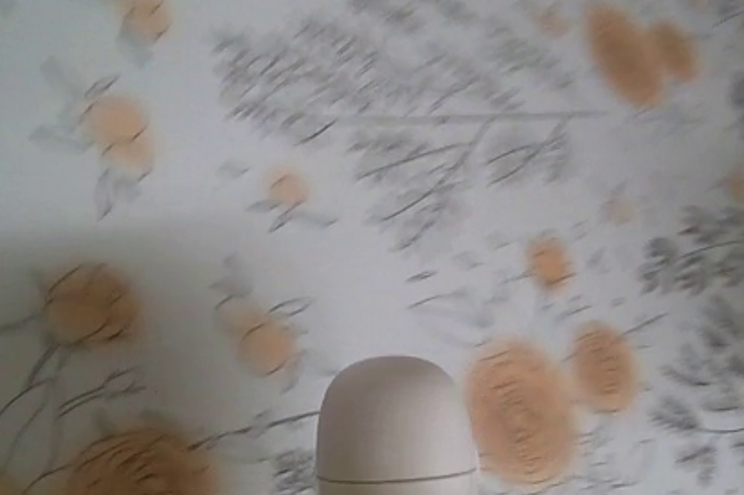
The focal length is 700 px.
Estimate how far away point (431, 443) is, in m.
0.085
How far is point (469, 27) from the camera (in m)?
0.237
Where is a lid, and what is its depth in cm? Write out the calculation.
Pixel: (395, 422)
Endpoints: (319, 419), (467, 419)
Apparent size = 467 - 319 = 148 px
Actual size: about 1.9 cm
Depth = focal length * actual size / apparent size = 700 * 1.9 / 148 = 9.0 cm
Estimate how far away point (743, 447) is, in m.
0.255
